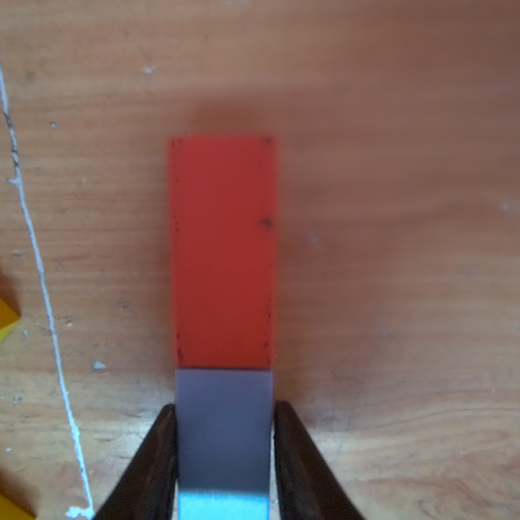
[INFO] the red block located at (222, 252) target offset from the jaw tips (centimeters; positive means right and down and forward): [-0.2, -5.3, 0.7]
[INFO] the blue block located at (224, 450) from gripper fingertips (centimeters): 1.2
